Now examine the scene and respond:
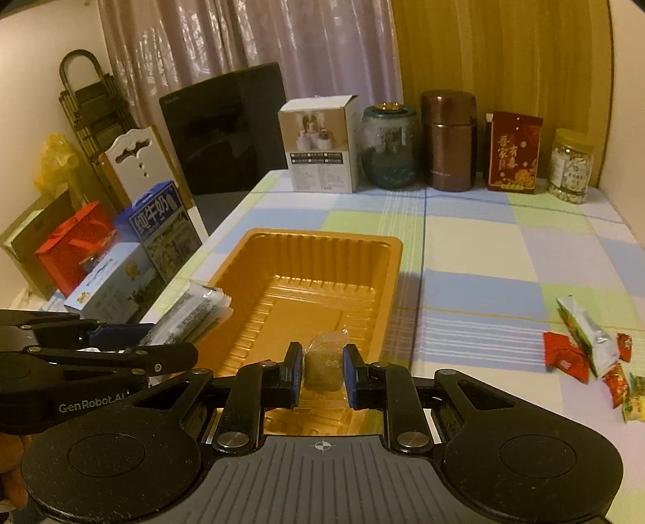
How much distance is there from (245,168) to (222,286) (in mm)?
613

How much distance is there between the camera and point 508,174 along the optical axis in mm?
513

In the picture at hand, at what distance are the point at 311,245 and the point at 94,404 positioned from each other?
334mm

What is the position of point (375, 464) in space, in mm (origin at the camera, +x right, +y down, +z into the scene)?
(10, 39, 49)

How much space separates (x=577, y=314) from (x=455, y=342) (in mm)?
165

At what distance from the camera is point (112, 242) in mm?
914

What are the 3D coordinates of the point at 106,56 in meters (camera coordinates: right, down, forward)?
(-1.547, -1.519, 1.422)

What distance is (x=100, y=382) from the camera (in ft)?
0.31

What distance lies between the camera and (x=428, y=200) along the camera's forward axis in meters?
0.56

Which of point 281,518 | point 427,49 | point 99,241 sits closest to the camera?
point 281,518

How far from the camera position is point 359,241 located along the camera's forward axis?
0.38 meters

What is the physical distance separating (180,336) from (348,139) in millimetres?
472

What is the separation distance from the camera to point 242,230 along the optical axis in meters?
0.56

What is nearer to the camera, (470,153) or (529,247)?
(529,247)

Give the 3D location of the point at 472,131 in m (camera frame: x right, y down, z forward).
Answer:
(0.284, -0.252, 0.495)

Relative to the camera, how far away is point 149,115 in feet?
5.56

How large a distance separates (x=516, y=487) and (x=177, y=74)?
203.5 cm

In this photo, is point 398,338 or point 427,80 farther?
point 427,80

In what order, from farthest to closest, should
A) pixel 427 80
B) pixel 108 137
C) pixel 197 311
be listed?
pixel 108 137 → pixel 427 80 → pixel 197 311

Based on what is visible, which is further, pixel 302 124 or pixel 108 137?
pixel 108 137

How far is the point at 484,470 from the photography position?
42 millimetres

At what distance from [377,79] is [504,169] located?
3.323ft

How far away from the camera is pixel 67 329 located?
151 millimetres
